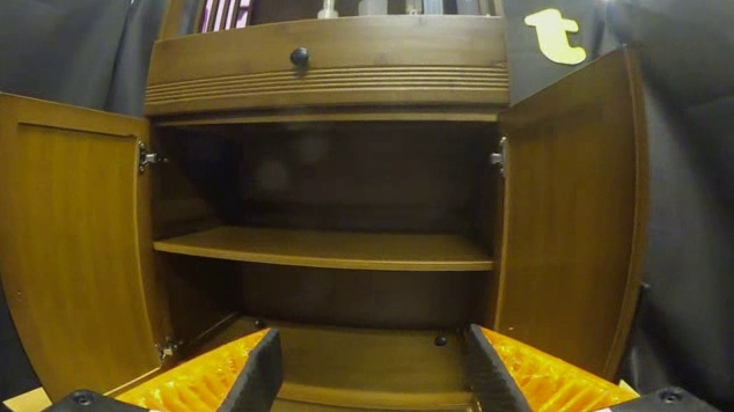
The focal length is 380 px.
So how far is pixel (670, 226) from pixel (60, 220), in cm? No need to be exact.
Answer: 44 centimetres.
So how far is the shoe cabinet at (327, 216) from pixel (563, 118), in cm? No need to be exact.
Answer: 23 centimetres.
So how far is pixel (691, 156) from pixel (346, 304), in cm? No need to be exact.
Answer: 35 centimetres.
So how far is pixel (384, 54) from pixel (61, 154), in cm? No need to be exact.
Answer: 15 centimetres.
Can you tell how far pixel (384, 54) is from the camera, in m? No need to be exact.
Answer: 0.16 metres.
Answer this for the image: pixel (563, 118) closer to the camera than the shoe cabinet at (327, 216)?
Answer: Yep.
